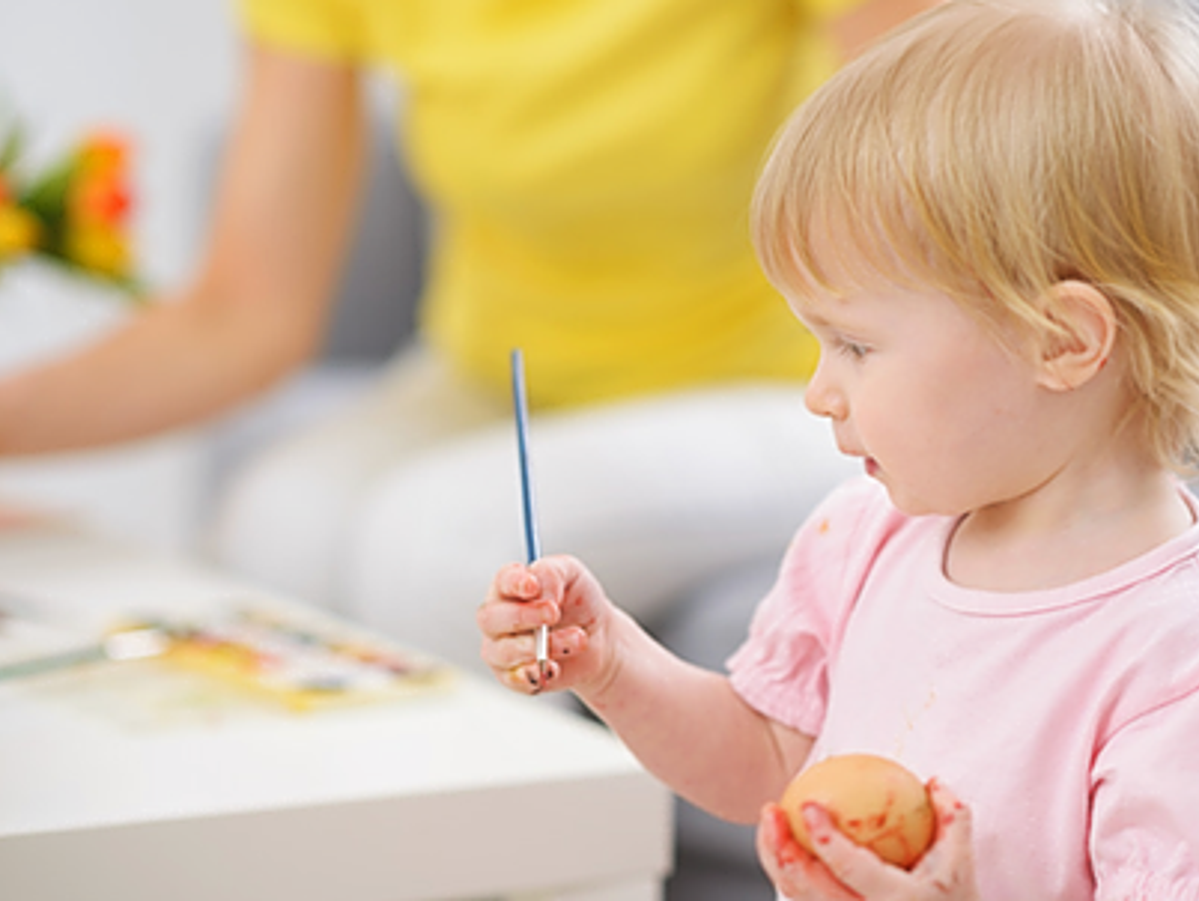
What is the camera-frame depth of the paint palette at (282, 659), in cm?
174.9
